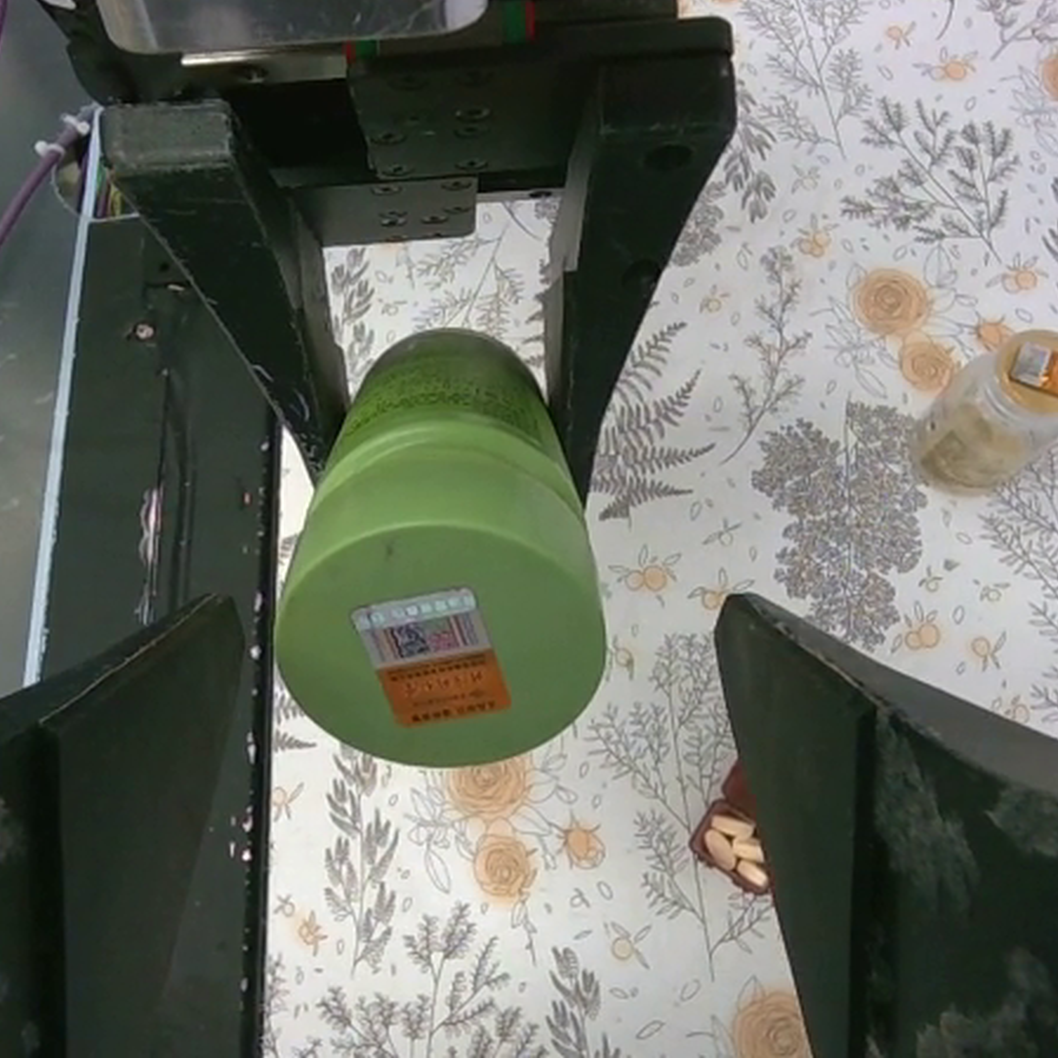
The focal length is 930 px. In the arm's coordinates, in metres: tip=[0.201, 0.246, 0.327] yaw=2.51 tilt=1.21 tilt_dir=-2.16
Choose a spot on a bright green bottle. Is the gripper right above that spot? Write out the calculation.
Bright green bottle: at (439, 620)
Where the gripper would land: (471, 622)
Error right in the picture ≈ -0.003 m
Error up in the picture ≈ -0.003 m
Picture right, in the arm's axes = (cos(yaw), sin(yaw)) = (cos(2.51), sin(2.51)) = (-0.807, 0.590)
Picture up, in the arm's axes = (-sin(yaw), cos(yaw)) = (-0.590, -0.807)
Move = error right × picture right + error up × picture up = -0.003 × (-0.807, 0.590) + (-0.003) × (-0.590, -0.807) = (0.004, 0.001) m
New position = tip + move = (0.201, 0.246) + (0.004, 0.001) = (0.205, 0.247) m
Distance to move = √(0.004² + 0.001²) = 0.004 m
Lined up (within 0.02 m)? 0.004 < 0.02, so yes
